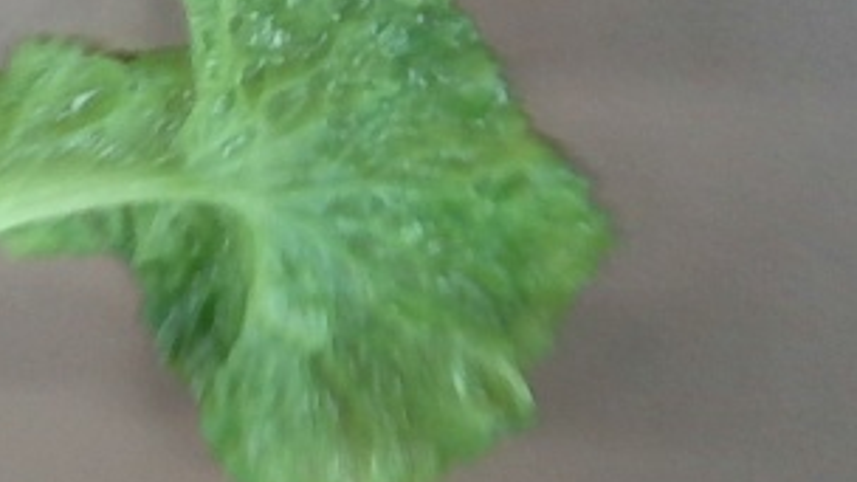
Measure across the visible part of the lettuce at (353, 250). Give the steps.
True size ~ 14.4 cm
Opposite edges: (7, 57), (542, 355)
Apparent size = sqrt((542 - 7)**2 + (355 - 57)**2) = 612 px
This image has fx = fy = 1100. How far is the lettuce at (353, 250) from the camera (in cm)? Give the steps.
Depth = focal length * true size / apparent size = 1100 * 14.4 / 612 = 25.9 cm
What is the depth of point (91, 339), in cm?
27.5
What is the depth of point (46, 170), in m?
0.243
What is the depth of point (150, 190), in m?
0.244
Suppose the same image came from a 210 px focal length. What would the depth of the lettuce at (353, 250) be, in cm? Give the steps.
Depth = focal length * true size / apparent size = 210 * 14.4 / 612 = 4.9 cm
